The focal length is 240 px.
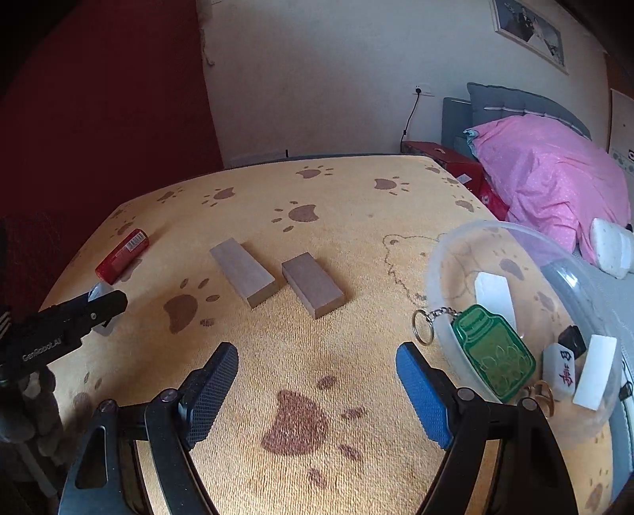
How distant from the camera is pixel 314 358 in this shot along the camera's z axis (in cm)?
16.3

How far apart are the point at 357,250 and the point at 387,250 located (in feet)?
0.100

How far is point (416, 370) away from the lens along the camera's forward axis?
8.8cm

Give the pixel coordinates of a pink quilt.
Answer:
(550, 174)

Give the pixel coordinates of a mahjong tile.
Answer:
[560, 369]

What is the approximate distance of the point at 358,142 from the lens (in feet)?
4.739

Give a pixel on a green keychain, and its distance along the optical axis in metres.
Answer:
[491,352], 0.115 metres

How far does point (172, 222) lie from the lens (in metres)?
0.329

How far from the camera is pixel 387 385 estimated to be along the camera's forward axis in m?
0.144

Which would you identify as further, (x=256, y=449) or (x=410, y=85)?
(x=410, y=85)

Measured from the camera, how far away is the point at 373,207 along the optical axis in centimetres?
29.7

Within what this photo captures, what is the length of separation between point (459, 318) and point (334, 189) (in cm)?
26.7

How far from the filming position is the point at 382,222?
0.891 feet

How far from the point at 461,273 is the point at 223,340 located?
219mm

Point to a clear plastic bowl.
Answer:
(444, 261)

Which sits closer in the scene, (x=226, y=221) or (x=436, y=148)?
(x=226, y=221)

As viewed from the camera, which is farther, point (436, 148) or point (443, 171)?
point (436, 148)

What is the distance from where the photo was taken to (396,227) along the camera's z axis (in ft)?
0.861

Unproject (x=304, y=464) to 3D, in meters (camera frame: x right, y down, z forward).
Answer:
(-0.008, 0.107, 0.112)

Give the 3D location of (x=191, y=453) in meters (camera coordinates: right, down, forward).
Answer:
(-0.083, 0.114, 0.114)

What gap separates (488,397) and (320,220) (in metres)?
0.246
